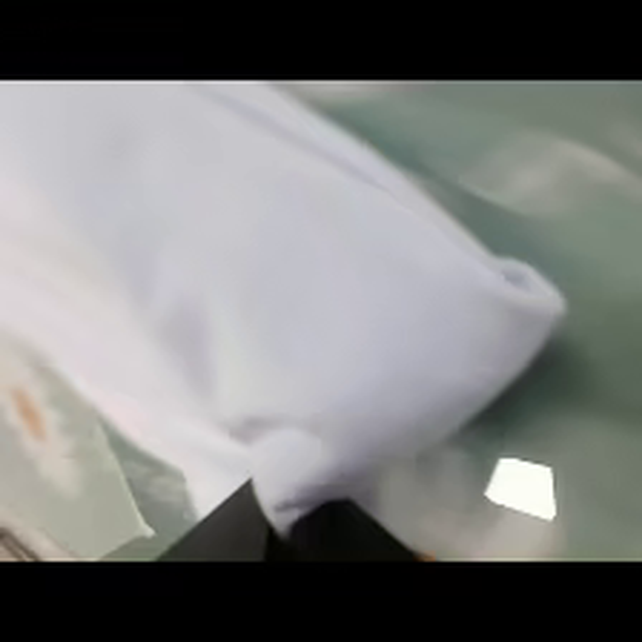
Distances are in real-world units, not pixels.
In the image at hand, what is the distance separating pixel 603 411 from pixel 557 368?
0.012 m

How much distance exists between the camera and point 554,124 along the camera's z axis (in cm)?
11.9

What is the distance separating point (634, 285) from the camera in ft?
0.394

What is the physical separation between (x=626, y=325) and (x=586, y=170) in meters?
0.030

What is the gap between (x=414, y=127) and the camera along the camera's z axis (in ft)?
0.466

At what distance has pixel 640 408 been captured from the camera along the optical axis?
0.128 meters

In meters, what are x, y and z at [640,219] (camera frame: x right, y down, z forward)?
(0.063, -0.024, 0.115)

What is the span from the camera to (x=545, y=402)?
142mm

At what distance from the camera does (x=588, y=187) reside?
11.9cm

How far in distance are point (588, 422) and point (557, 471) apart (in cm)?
1.4

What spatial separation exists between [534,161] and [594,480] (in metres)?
0.069

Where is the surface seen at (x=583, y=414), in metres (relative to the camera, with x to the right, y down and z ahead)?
(0.064, 0.012, 0.138)

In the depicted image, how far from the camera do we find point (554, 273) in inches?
5.16

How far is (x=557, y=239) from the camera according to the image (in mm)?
128

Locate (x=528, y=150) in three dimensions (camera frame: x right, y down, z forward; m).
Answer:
(0.047, -0.039, 0.125)

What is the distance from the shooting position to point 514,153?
12.7 centimetres

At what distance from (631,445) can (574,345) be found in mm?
23
